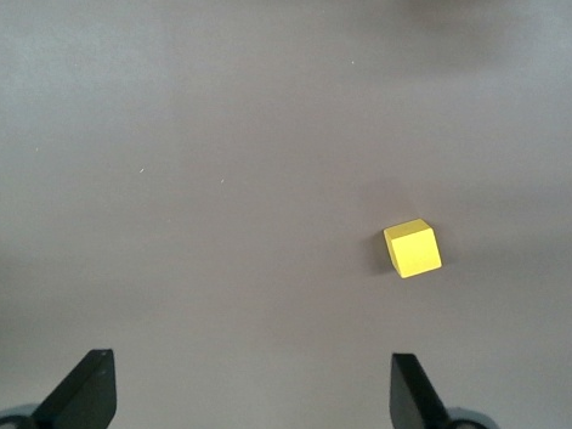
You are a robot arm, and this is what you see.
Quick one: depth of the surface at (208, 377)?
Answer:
25.4 inches
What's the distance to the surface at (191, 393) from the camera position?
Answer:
25.6 inches
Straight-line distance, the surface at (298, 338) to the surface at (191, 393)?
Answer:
6.6 inches
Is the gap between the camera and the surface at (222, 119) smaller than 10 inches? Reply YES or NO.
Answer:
NO
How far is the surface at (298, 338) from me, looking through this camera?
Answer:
24.8 inches
